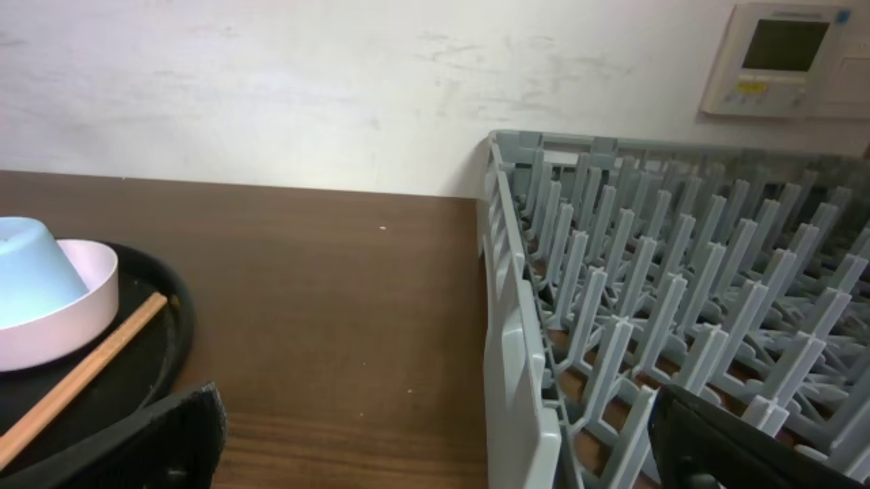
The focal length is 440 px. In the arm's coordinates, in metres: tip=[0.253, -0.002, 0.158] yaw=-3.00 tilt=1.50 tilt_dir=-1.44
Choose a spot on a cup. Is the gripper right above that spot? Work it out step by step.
Cup: at (41, 280)
Spot straight below the gripper: below the image
Gap right in the image ≈ -0.263 m
Gap up in the image ≈ 0.182 m
Image right, in the arm's axes = (cos(yaw), sin(yaw)) = (cos(-3.00), sin(-3.00)) = (-0.990, -0.141)
Image up, in the arm's axes = (-sin(yaw), cos(yaw)) = (0.141, -0.990)
Move = gap right × image right + gap up × image up = -0.263 × (-0.990, -0.141) + 0.182 × (0.141, -0.990) = (0.286, -0.143) m
Goal = tip + move = (0.253, -0.002) + (0.286, -0.143) = (0.539, -0.145) m
Length of the move = √(0.286² + (-0.143)²) = 0.320 m
Lined up (within 0.02 m)? 0.320 ≥ 0.02, so no
